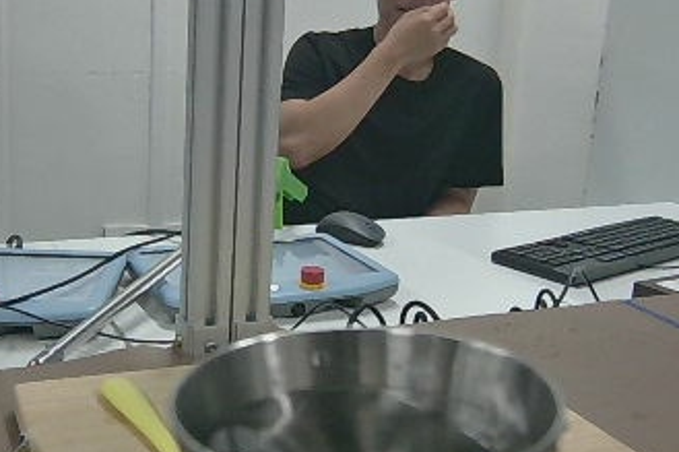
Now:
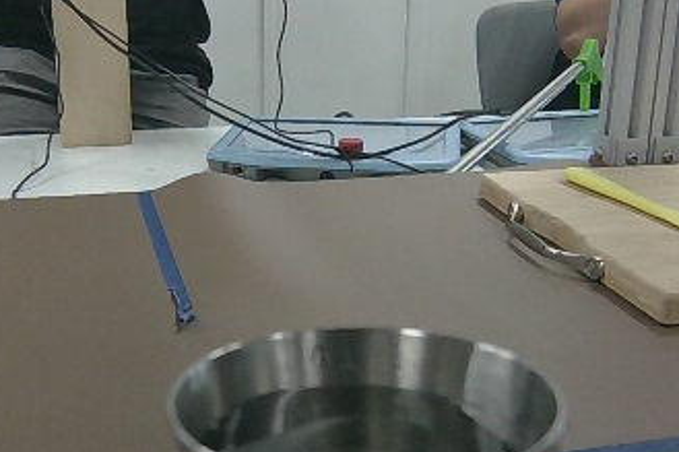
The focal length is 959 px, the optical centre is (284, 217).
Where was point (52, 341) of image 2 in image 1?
out of view
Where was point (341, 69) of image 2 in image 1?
[81, 157]
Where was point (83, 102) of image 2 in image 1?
out of view
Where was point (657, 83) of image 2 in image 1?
[233, 267]
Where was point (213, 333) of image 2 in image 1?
out of view
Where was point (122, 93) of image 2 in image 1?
out of view
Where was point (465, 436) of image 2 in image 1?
out of view
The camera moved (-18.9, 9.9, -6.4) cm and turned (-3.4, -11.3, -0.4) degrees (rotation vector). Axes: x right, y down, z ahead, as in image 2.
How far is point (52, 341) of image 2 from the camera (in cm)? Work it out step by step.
Same point in image 1: out of view, so can't triangulate
Depth by eye ≈ 45.9 cm
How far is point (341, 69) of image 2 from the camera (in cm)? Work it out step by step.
Same point in image 1: (81, 157)
Lens distortion: small
Corrected for the turn = (81, 157) rotated by (3.4, 11.3, 0.4) degrees = (273, 101)
Disparity in x = 273 − 341 = -68 px
Pixels from centre = 273 − 284 = -11 px
Depth = (focal length × move right − pixels from centre × move ahead) ÷ disparity = (959 × (-18.9) − (-11) × (-6.4)) ÷ (-68) = (-18125.1 − 70.4) ÷ (-68) = -18195.5 ÷ (-68) = 267.6 cm
